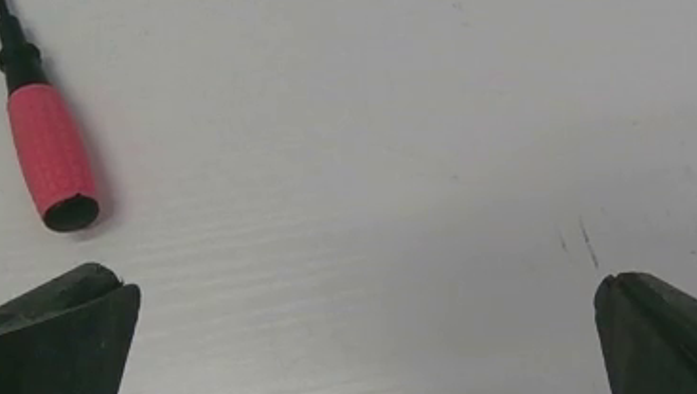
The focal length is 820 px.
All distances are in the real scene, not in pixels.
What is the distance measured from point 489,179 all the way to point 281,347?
0.089 m

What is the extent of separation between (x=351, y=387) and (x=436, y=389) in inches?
1.04

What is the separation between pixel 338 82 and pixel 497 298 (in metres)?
0.098

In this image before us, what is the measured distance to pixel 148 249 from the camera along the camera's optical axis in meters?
0.283

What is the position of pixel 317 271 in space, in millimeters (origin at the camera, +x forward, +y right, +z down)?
(272, -10, 25)

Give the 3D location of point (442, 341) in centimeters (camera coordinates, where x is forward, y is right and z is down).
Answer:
(25.8, 3.0, 4.6)

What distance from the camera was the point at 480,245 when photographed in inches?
10.55

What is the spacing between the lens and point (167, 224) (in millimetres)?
285

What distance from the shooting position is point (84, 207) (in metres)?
0.283

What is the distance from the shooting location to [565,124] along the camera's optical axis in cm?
28.0

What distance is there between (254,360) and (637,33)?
177 mm

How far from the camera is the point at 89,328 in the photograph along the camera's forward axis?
13.1cm

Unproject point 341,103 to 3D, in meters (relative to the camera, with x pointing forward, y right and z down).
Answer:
(0.295, -0.002, -0.034)

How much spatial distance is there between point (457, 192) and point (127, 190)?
4.58 inches

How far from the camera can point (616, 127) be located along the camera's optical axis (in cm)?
27.8

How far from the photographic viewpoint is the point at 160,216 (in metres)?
0.287

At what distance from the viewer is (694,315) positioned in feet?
0.378

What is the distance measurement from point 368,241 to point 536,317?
0.060 metres
